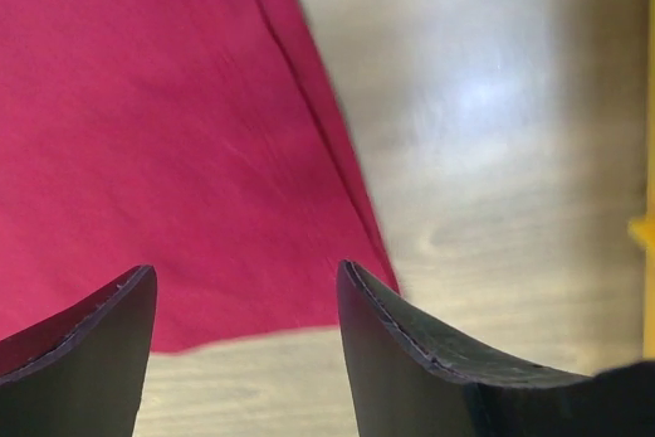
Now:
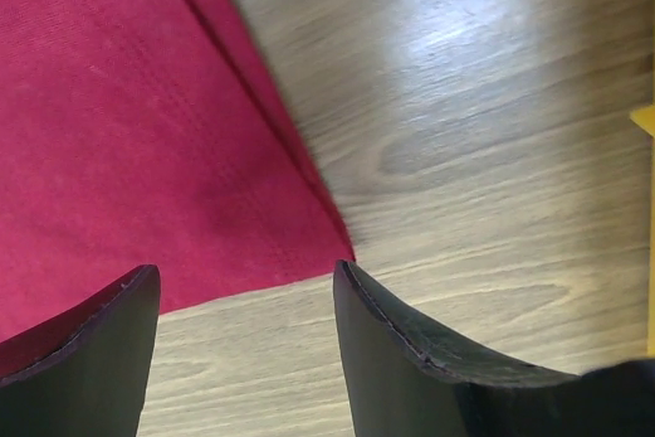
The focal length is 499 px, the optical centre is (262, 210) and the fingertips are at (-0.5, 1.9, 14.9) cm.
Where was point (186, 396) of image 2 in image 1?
[235, 418]
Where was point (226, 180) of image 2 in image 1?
[309, 235]
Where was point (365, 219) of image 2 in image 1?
[416, 284]
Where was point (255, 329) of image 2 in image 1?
[307, 363]
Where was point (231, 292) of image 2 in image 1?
[295, 329]
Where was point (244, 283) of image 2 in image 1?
[307, 322]
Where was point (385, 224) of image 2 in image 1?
[431, 289]
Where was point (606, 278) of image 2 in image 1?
[607, 354]
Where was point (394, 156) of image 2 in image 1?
[442, 237]
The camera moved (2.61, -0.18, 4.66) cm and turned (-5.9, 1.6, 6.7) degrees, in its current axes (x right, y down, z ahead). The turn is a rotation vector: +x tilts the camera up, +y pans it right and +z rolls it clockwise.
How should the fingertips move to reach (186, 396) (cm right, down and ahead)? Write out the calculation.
In image 1: (235, 418)
Lens distortion: small
With the camera's turn undone = (235, 418) rotated by (5.9, -1.6, -6.7) degrees = (243, 363)
Disparity in x = 243 - 186 = 57 px
Pixels from centre = 243 - 262 = -19 px
Depth = (focal length * move right - pixels from centre * move ahead) / disparity = (499 * 2.61 - (-19) * 4.66) / 57 = (1302.39 - (-88.54)) / 57 = 1390.93 / 57 = 24.4 cm
Right of the camera = (x - centre x) * depth / focal length = (186 - 262) * 24.4 / 499 = -3.7 cm
Down from the camera = (y - centre y) * depth / focal length = (396 - 210) * 24.4 / 499 = 9.1 cm
Offset = (right, down, depth) - fingertips = (-3.7, 9.1, 24.4) - (-0.5, 1.9, 14.9) = (-3.2, 7.2, 9.5) cm
Between the fingers? no
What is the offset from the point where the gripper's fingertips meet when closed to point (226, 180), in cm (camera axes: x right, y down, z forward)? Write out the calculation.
In image 1: (309, 235)
Lens distortion: small
With the camera's turn undone = (309, 235) rotated by (5.9, -1.6, -6.7) degrees = (295, 179)
Disparity in x = 295 - 226 = 69 px
Pixels from centre = 295 - 262 = 33 px
Depth = (focal length * move right - pixels from centre * move ahead) / disparity = (499 * 2.61 - 33 * 4.66) / 69 = (1302.39 - 153.78) / 69 = 1148.61 / 69 = 16.6 cm
Right of the camera = (x - centre x) * depth / focal length = (226 - 262) * 16.6 / 499 = -1.2 cm
Down from the camera = (y - centre y) * depth / focal length = (180 - 210) * 16.6 / 499 = -1.0 cm
Offset = (right, down, depth) - fingertips = (-1.2, -1.0, 16.6) - (-0.5, 1.9, 14.9) = (-0.7, -2.9, 1.7) cm
Between the fingers? no
